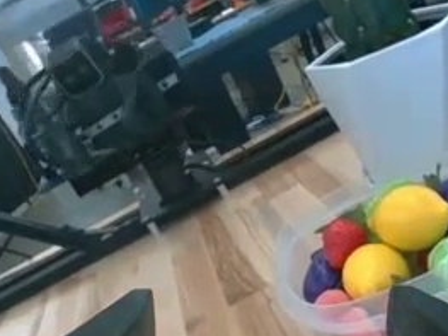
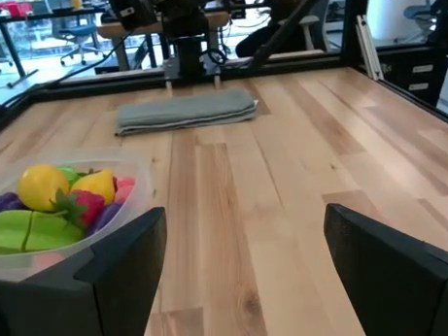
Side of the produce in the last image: left.
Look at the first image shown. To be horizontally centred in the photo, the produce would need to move left.
